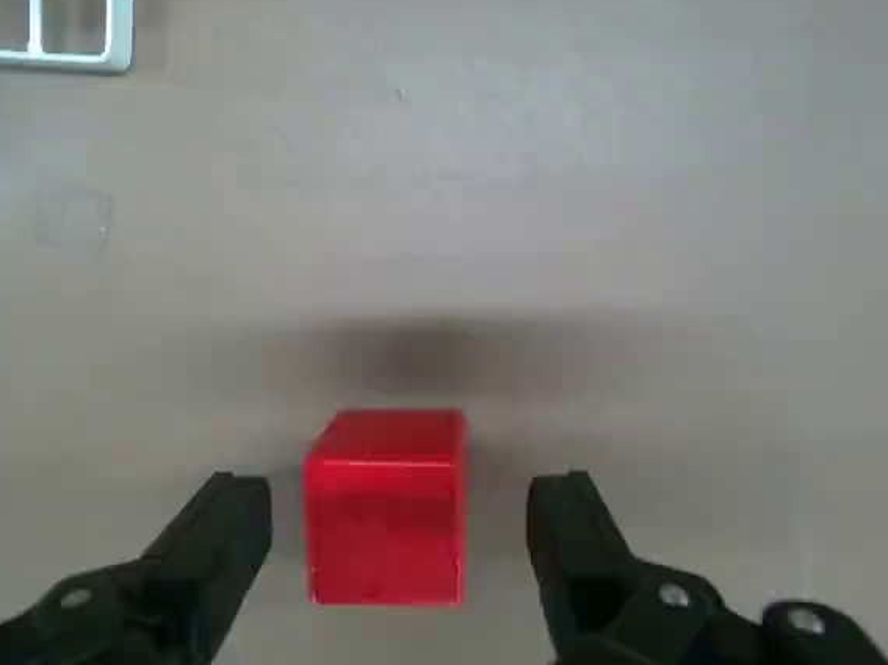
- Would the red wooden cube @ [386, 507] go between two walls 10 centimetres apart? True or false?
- true
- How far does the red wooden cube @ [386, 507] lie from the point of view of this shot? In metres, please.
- The red wooden cube @ [386, 507] sits about 0.180 metres away.
